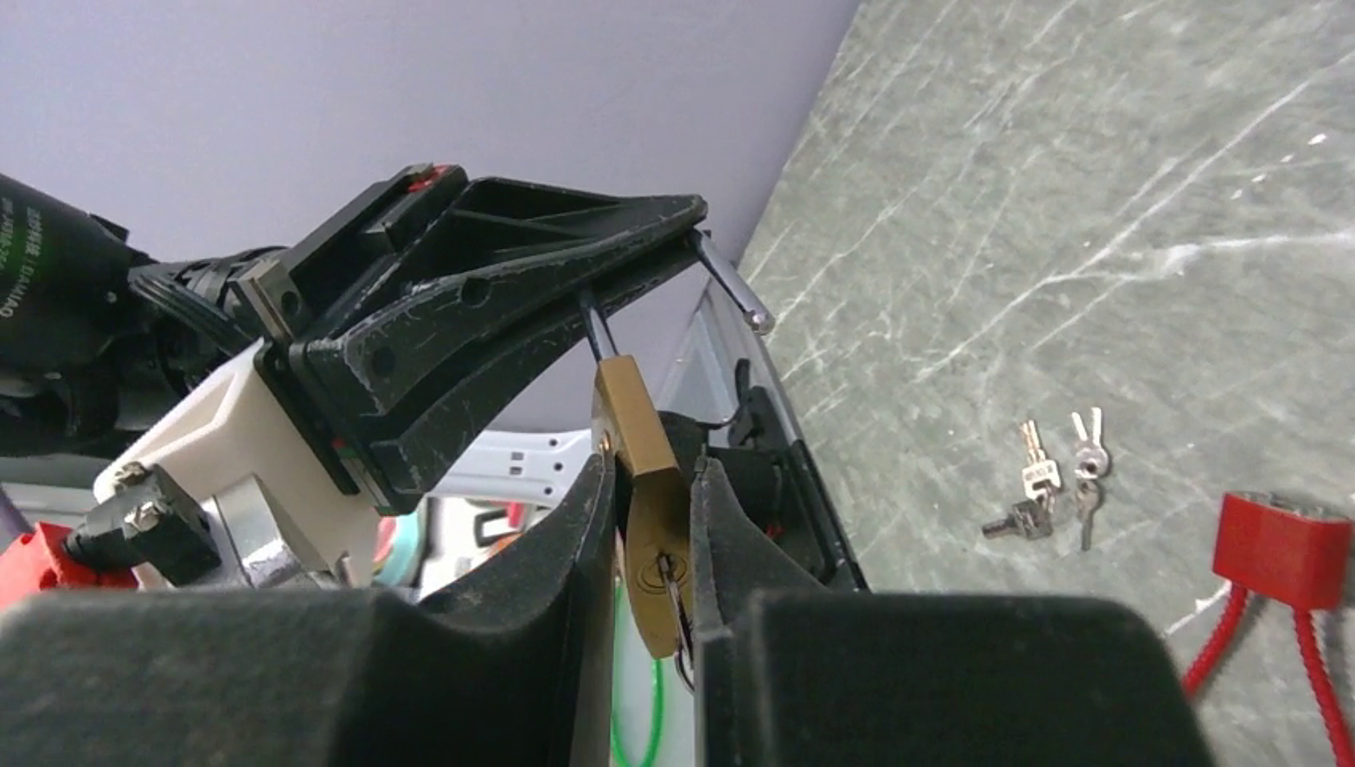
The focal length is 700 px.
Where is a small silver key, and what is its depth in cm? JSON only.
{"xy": [1088, 496], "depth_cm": 31.8}
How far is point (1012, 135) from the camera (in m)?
0.399
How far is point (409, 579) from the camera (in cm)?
303.7
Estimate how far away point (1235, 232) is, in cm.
27.8
